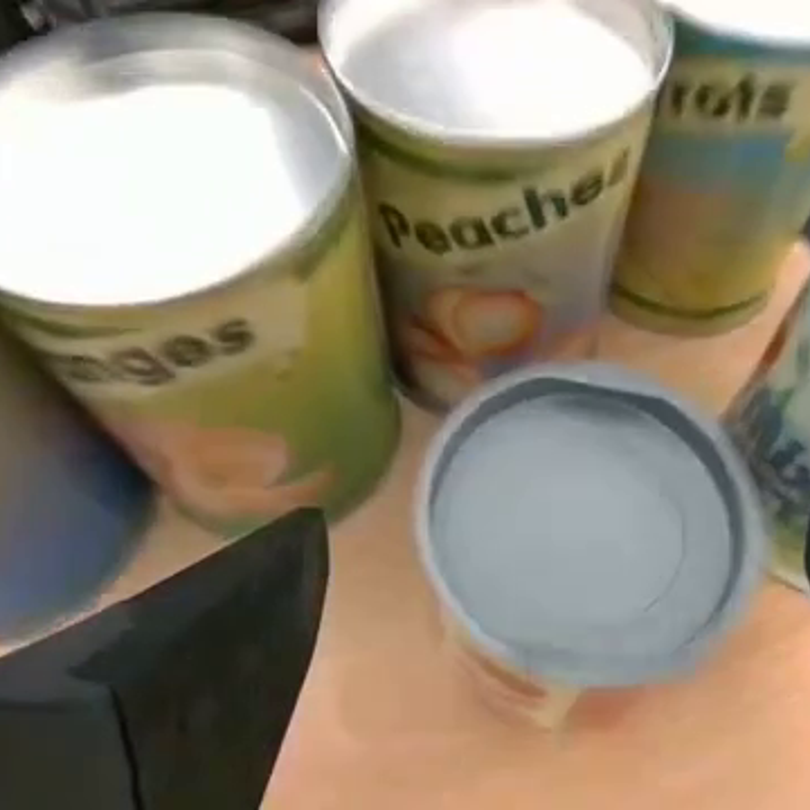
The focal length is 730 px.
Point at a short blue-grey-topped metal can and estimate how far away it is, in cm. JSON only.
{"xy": [583, 529], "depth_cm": 13.5}
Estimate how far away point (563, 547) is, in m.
0.13
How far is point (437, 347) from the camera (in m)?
0.18
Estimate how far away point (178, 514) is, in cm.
19.3
